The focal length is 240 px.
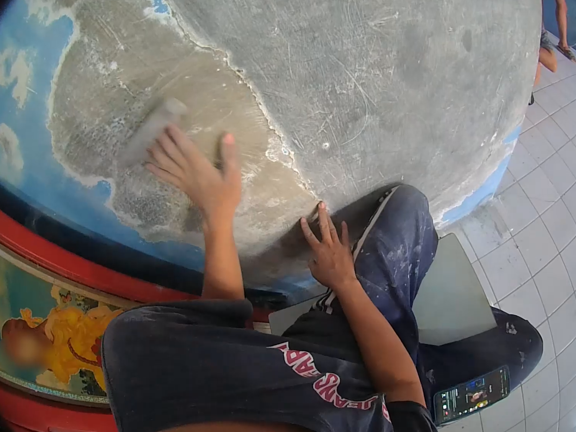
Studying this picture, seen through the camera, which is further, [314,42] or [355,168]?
[355,168]

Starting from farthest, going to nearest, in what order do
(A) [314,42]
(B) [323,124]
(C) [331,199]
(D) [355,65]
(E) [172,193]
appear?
(C) [331,199] > (E) [172,193] > (B) [323,124] > (D) [355,65] > (A) [314,42]

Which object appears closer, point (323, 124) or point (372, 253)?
point (323, 124)

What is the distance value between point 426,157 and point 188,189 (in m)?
0.478

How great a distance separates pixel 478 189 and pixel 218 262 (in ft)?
2.855

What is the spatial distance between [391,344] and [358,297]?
0.105 meters

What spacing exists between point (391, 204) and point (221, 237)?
335 millimetres

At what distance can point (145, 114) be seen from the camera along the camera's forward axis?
0.789 feet

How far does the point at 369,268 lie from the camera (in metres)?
0.429

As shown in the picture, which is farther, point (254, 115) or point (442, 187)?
point (442, 187)

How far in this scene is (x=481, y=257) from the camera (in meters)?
0.694

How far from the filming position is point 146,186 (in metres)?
0.341

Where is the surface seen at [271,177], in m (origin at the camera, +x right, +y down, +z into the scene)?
(-0.029, -0.067, 0.404)

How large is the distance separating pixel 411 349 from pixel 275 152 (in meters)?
0.439

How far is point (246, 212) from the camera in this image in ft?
1.554

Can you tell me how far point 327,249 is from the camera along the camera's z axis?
470 millimetres

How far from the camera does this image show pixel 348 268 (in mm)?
440

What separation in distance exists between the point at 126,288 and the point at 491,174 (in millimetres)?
1113

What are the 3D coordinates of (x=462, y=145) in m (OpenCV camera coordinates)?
(0.410, -0.170, 0.428)

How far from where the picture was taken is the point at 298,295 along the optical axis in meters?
1.059

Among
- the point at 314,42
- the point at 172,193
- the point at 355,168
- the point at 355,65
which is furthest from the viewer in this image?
the point at 355,168

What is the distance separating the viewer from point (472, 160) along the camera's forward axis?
1.612 feet

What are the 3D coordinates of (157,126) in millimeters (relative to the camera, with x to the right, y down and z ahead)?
(-157, -106, 237)
